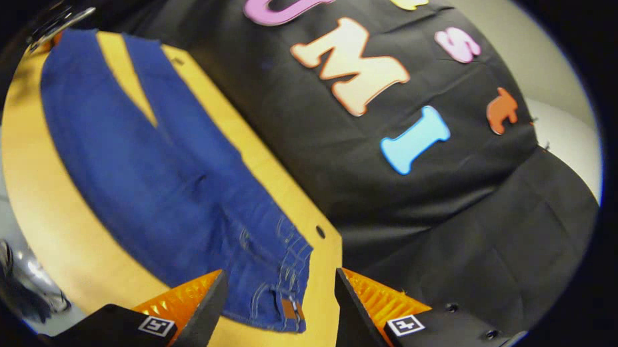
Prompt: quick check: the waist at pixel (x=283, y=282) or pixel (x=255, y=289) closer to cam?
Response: pixel (x=255, y=289)

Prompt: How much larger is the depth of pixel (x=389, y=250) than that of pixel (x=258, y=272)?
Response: approx. 55.8cm

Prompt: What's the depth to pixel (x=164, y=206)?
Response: approx. 25.2cm

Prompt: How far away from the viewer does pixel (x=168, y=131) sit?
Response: approx. 35.7cm

